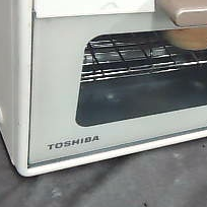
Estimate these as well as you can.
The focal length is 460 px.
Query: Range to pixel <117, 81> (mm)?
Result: about 485 millimetres
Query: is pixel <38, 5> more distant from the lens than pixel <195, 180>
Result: nope
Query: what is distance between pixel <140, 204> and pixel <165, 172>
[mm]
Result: about 46 millimetres
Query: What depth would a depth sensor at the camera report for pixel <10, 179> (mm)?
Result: about 405 millimetres
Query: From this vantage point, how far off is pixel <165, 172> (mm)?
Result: about 430 millimetres
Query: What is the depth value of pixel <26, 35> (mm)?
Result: about 283 millimetres
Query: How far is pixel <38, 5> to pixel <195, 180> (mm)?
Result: about 234 millimetres
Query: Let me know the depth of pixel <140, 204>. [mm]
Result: about 400 millimetres
